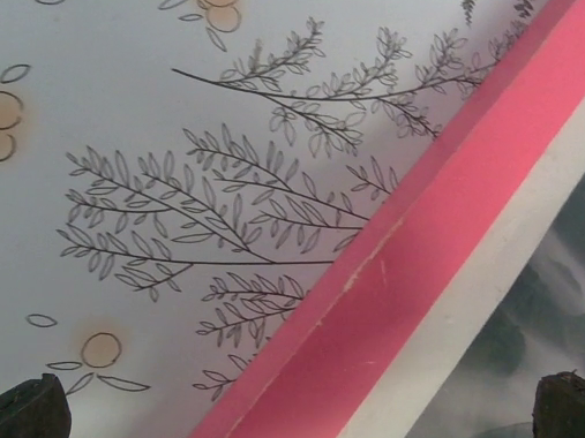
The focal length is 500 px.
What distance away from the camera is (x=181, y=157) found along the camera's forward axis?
123 mm

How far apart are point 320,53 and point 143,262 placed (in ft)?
0.239

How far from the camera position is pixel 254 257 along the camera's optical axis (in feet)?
0.415

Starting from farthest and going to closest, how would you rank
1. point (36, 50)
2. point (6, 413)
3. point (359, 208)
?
point (359, 208) → point (36, 50) → point (6, 413)

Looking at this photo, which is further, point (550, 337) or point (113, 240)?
point (550, 337)

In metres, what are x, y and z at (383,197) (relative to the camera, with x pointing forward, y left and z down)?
(0.140, -0.025, -0.006)

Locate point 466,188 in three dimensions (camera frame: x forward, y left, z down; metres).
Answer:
(0.127, -0.044, -0.008)

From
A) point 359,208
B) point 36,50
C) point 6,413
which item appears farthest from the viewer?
point 359,208

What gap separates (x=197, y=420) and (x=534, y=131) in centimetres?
11.7

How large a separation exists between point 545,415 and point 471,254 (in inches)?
1.82

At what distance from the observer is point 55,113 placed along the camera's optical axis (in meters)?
0.114

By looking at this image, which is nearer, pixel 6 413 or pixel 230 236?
pixel 6 413

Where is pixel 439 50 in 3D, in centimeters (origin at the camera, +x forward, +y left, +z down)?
(15.1, -4.4, -5.1)

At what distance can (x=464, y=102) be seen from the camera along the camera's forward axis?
5.99 inches

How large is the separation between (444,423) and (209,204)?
0.277 ft

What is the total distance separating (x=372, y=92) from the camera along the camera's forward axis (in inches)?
5.58

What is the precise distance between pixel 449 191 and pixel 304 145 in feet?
0.129

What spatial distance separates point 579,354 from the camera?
0.484 feet

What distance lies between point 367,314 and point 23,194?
82mm

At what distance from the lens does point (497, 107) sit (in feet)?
0.442

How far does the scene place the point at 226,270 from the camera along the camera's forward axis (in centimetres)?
12.4

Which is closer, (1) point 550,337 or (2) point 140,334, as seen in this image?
(2) point 140,334

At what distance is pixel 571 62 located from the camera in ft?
0.479
